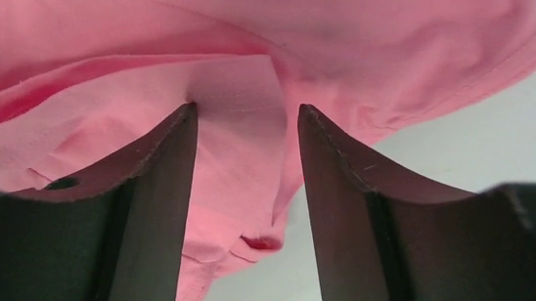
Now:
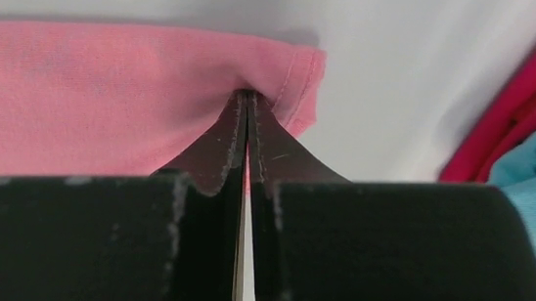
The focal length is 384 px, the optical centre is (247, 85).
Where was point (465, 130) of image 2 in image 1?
out of view
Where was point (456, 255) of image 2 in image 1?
on the gripper
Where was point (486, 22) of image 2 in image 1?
out of view
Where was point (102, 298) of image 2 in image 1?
on the gripper
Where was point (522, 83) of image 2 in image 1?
out of view
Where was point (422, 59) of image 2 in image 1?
out of view
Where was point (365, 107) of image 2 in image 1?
out of view
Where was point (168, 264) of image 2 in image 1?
on the gripper
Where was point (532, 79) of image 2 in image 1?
out of view
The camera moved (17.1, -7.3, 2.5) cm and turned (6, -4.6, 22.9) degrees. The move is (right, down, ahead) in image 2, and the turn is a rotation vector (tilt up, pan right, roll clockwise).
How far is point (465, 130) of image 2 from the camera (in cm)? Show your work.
In image 1: out of view, so can't triangulate
Depth ≈ 18.6 cm
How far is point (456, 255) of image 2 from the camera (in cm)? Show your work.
In image 1: it moves with the camera, so can't triangulate
Depth ≈ 3.7 cm
